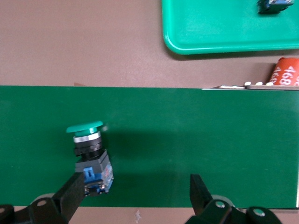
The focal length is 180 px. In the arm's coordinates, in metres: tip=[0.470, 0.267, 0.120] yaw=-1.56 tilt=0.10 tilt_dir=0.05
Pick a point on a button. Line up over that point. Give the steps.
Button: pixel (90, 157)
Where the gripper would land: (141, 160)
Error right in the image ≈ -0.052 m
Error up in the image ≈ 0.013 m
Image right, in the arm's axes = (cos(yaw), sin(yaw)) = (cos(-1.56), sin(-1.56)) = (0.011, -1.000)
Image up, in the arm's axes = (-sin(yaw), cos(yaw)) = (1.000, 0.011)
Move = error right × image right + error up × image up = -0.052 × (0.011, -1.000) + 0.013 × (1.000, 0.011) = (0.012, 0.052) m
Goal = tip + move = (0.470, 0.267) + (0.012, 0.052) = (0.482, 0.319) m
Distance to move = √(0.012² + 0.052²) = 0.053 m
Lined up to begin with (within 0.02 m)? 0.053 ≥ 0.02, so no
